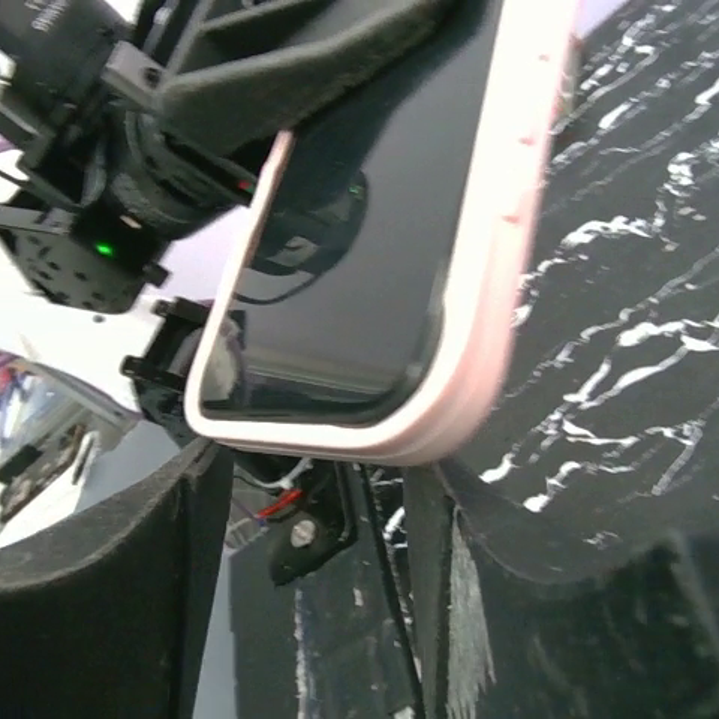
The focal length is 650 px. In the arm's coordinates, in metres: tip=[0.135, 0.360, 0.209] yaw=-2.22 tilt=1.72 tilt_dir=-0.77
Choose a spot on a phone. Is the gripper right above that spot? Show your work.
Phone: pixel (354, 352)
Going straight down, the gripper lands at: (314, 443)
Offset right in the image ≈ 0.039 m
Offset up in the image ≈ -0.032 m, after correcting for the viewing angle (in raw pixels, the point is above the landing spot)
Image right, in the arm's axes = (cos(yaw), sin(yaw)) = (cos(-2.22), sin(-2.22)) = (-0.605, -0.797)
Image up, in the arm's axes = (-sin(yaw), cos(yaw)) = (0.797, -0.605)
Move = offset right * image right + offset up * image up = 0.039 * (-0.605, -0.797) + (-0.032) * (0.797, -0.605) = (-0.049, -0.012) m
Goal = tip + move = (0.135, 0.360) + (-0.049, -0.012) = (0.086, 0.348) m
Distance to move = sqrt((-0.049)^2 + (-0.012)^2) = 0.050 m
Lined up (within 0.02 m)? 0.050 >= 0.02, so no
